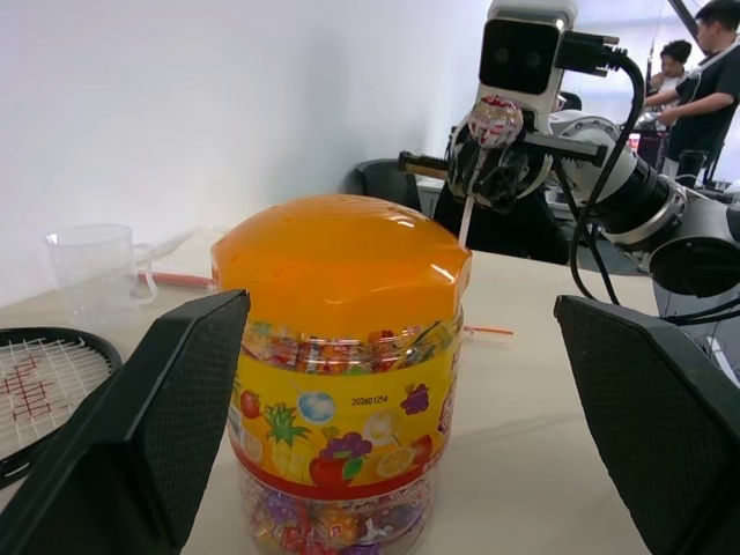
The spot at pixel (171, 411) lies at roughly 63 mm from the camera.
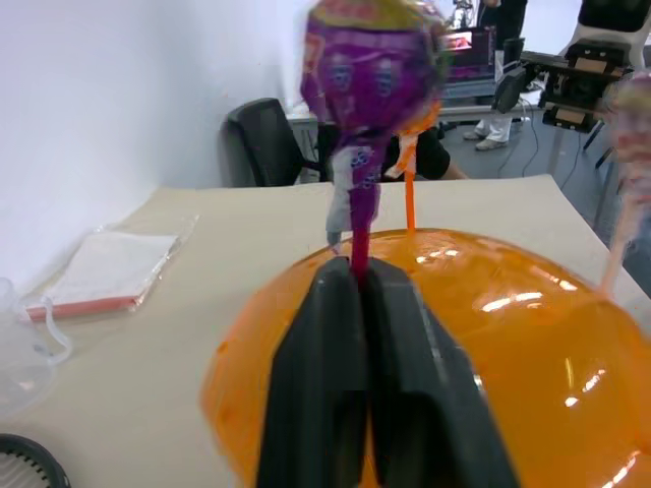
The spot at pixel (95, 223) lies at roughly 691 mm from the camera.
